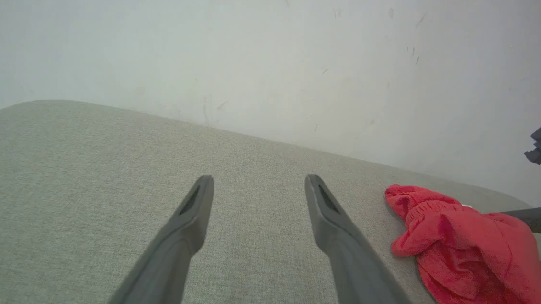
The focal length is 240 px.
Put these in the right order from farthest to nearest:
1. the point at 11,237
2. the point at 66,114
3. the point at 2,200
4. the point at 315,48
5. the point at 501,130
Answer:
the point at 501,130
the point at 315,48
the point at 66,114
the point at 2,200
the point at 11,237

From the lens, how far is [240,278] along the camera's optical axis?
18.4cm

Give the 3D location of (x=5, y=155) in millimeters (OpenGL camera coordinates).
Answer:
(-287, -4, -236)

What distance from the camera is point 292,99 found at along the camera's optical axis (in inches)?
20.58

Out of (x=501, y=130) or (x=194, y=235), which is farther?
(x=501, y=130)

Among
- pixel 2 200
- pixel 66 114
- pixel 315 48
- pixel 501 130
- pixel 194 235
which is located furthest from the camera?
pixel 501 130

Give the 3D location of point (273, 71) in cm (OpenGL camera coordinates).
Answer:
(0.4, 16.8, -49.0)

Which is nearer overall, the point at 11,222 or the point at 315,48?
the point at 11,222

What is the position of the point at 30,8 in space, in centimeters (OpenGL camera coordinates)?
(-45.4, 27.3, -40.5)

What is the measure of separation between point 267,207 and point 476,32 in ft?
1.803

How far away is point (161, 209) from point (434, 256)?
0.255 m

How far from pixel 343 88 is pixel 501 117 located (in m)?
0.411

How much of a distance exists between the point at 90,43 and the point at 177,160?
0.367m

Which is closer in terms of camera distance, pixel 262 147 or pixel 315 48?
pixel 262 147

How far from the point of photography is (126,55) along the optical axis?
46.3 cm

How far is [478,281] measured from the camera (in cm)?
18.7

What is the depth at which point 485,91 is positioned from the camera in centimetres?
51.8

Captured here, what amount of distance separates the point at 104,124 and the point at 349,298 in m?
0.387

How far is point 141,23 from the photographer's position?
0.433m

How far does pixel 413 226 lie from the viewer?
0.223 m

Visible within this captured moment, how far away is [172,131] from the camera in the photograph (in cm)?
35.9

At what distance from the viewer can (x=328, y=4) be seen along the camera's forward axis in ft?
1.395

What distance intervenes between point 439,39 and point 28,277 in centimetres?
66.9
